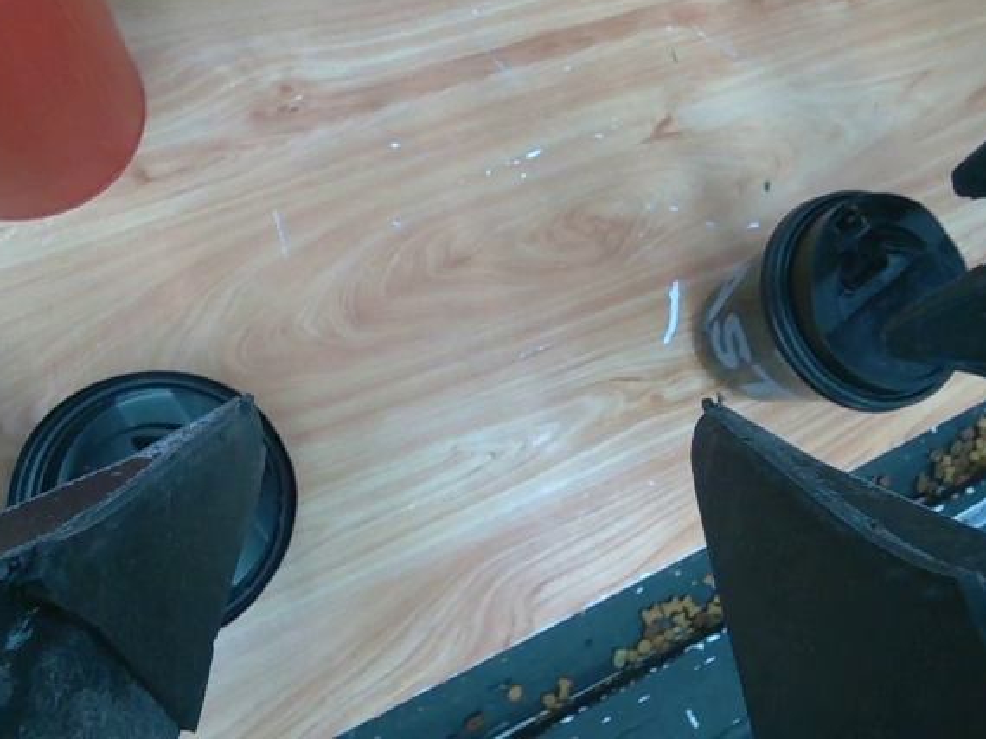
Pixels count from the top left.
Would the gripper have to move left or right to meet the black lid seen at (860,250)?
The answer is right.

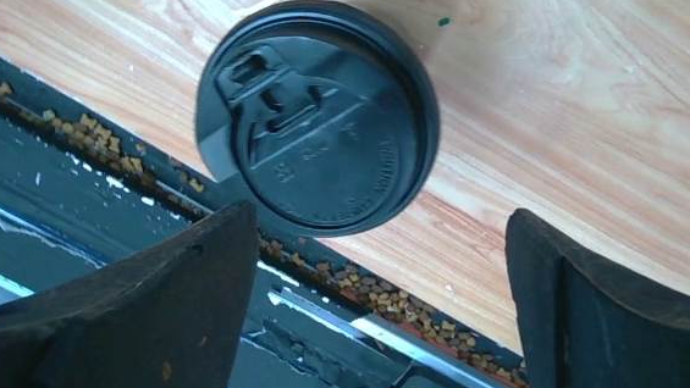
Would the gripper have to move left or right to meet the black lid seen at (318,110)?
The answer is left.

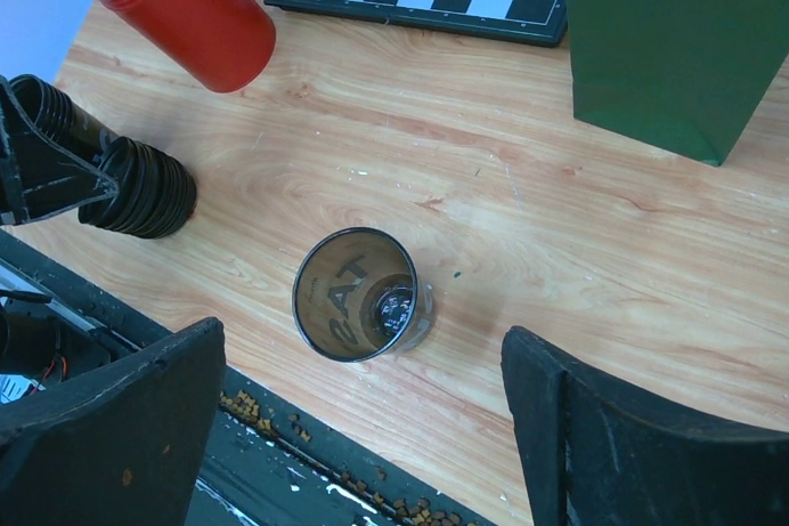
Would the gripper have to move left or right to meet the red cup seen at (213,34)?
The answer is left.

